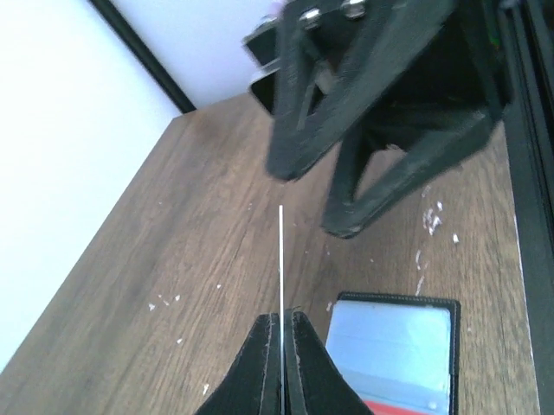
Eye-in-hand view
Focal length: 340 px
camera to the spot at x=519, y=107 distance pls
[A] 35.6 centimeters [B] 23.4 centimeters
A
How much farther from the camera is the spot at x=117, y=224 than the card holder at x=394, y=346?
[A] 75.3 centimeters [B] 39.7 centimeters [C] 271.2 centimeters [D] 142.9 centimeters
B
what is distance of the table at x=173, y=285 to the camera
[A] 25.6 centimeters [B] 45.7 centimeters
B
